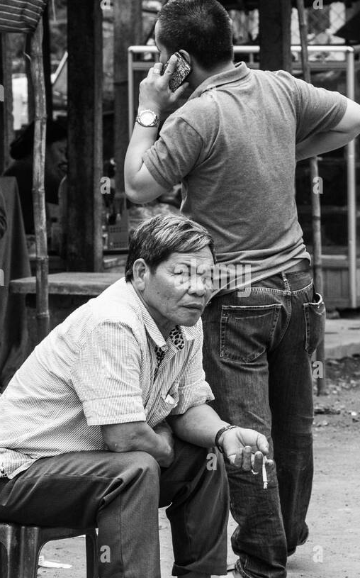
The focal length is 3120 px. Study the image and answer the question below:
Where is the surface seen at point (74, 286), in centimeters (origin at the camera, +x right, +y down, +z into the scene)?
(-59, -1, 1742)

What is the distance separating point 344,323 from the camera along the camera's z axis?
75.3ft

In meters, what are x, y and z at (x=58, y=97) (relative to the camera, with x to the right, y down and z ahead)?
(-1.44, -2.26, 36.91)

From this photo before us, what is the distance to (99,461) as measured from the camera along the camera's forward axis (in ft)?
30.0

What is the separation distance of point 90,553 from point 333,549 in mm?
2564

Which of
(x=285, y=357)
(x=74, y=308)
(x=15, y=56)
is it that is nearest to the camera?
(x=285, y=357)

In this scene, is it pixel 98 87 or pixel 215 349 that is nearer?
pixel 215 349

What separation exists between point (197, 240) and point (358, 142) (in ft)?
44.8

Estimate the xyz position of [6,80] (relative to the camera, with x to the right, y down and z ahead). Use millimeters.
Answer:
(-1299, -1556, 23336)

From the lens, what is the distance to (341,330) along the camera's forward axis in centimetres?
2224

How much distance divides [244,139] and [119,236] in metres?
9.64

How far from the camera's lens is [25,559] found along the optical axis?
933 cm

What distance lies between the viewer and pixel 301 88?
435 inches

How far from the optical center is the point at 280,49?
19724mm

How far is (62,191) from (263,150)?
9.49 metres

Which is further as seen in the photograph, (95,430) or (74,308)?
(74,308)

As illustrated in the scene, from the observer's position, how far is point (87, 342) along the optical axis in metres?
9.13

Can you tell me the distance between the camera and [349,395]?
19002 mm

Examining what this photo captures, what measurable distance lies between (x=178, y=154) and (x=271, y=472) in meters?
1.11

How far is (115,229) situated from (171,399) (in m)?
10.7

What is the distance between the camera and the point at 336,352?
20752mm

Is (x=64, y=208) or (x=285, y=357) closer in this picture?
(x=285, y=357)

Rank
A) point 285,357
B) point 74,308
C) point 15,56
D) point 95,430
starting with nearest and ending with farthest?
1. point 95,430
2. point 285,357
3. point 74,308
4. point 15,56
